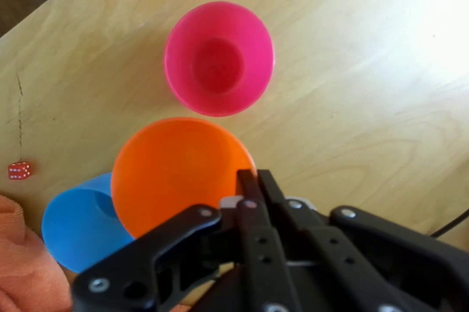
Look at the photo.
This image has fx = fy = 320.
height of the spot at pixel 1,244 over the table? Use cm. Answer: 4.3
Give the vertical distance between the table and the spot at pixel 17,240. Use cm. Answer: 3.0
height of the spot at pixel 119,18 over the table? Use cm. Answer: 0.0
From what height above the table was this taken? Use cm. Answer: 31.5
